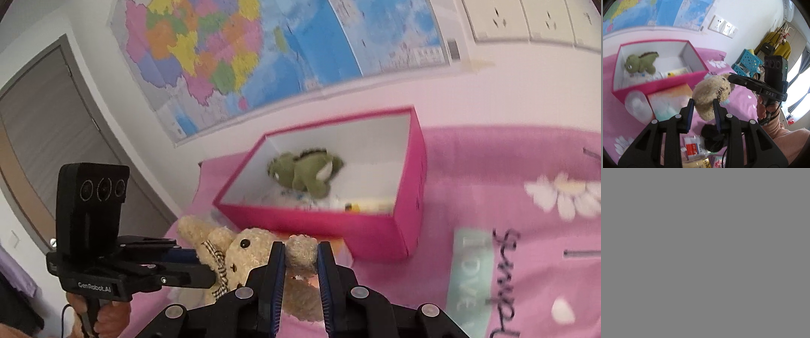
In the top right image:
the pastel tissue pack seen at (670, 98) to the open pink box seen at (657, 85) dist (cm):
4.3
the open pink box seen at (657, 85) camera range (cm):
15.9
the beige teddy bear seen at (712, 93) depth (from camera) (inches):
4.4
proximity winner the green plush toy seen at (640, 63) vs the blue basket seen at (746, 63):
green plush toy
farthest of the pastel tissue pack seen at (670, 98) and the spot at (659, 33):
spot at (659, 33)
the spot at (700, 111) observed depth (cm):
11.6
